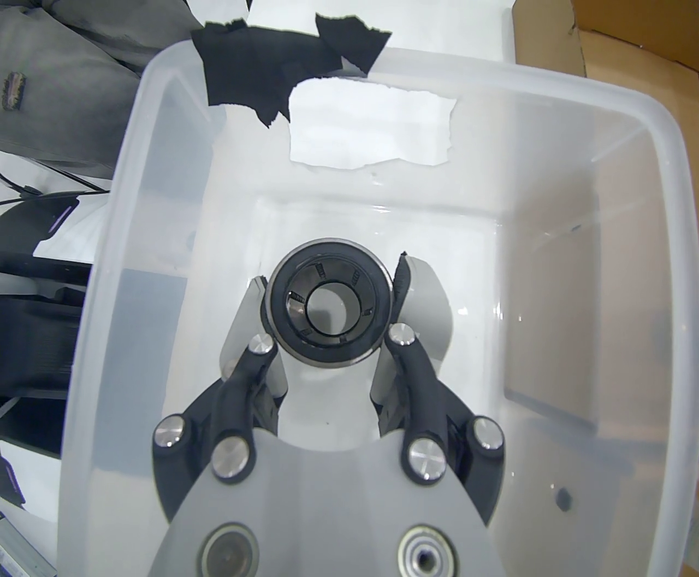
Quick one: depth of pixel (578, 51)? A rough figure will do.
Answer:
12 cm
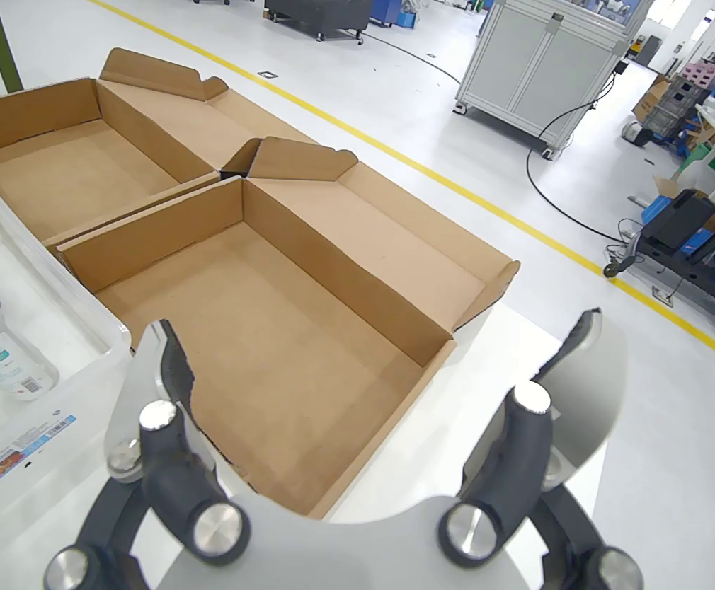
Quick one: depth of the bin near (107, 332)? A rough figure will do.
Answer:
25 cm
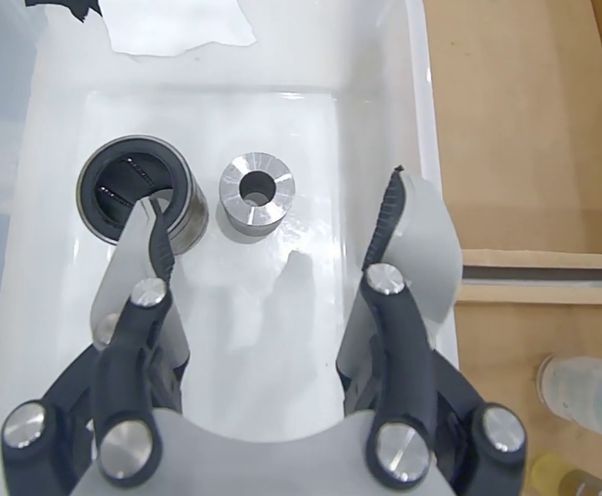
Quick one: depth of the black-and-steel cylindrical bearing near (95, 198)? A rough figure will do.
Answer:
16 cm
